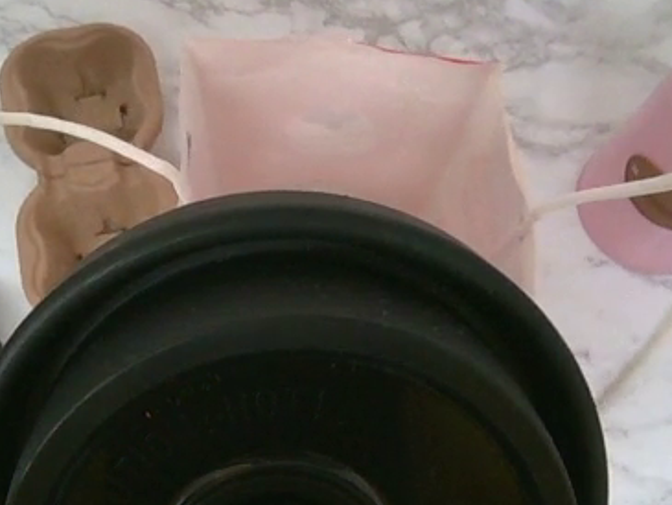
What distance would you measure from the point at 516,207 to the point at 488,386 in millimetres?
184

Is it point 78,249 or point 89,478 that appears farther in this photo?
point 78,249

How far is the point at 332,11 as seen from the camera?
1.894 ft

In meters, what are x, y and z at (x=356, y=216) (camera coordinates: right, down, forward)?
(0.002, -0.004, 0.087)

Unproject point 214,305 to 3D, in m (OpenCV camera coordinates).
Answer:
(-0.014, 0.006, 0.080)

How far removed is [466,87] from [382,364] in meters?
0.20

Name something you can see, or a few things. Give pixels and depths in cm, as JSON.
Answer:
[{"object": "takeout coffee", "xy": [280, 476], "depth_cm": 7.8}]

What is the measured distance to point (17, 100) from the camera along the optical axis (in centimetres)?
47.6

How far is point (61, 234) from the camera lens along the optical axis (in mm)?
469

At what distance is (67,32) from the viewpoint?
1.623 ft

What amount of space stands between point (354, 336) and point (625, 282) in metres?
0.48

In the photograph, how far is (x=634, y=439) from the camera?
0.48 metres

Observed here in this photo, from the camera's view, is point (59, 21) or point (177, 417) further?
point (59, 21)

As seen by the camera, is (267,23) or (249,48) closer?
(249,48)

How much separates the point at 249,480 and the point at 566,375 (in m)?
0.04

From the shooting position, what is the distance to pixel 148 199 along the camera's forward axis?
46.9 centimetres

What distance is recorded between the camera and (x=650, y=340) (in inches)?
19.85

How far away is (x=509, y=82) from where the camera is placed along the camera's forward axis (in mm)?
567
